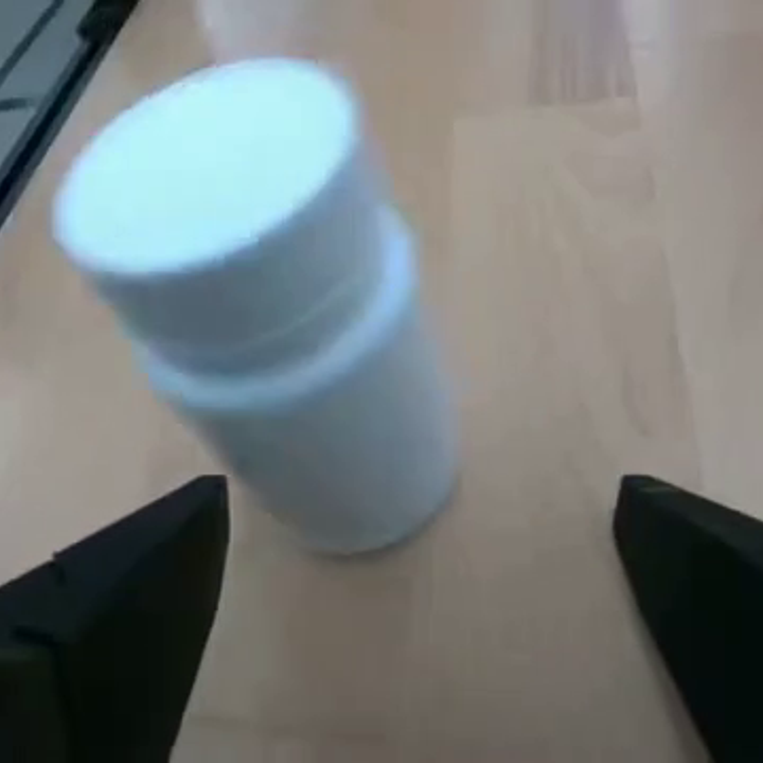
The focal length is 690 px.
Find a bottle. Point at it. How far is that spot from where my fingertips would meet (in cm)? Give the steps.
Where the fingertips would meet: pixel (421, 502), depth: about 10.9 cm
Bottle: pixel (232, 232), depth: about 6.6 cm
Forward = object depth - fingertip depth = 6.6 - 10.9 = -4.3 cm
Right of the fingertips: about -2.2 cm
Down from the fingertips: about -3.3 cm
Total distance = sqrt(forward^2 + right^2 + down^2) = sqrt((-4.3)^2 + (-2.2)^2 + (-3.3)^2) = 5.8 cm
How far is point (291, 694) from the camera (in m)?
0.11
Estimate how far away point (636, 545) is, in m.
0.10
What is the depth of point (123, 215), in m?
0.07
